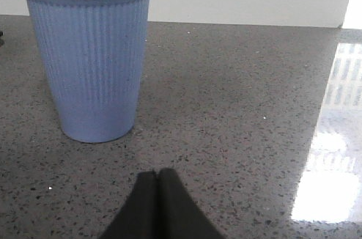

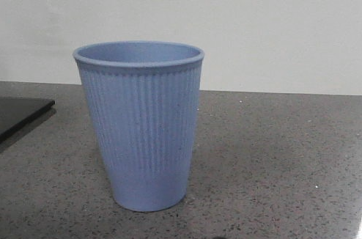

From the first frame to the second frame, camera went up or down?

up

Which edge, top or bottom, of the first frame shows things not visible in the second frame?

bottom

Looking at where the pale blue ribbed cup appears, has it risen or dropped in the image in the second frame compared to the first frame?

dropped

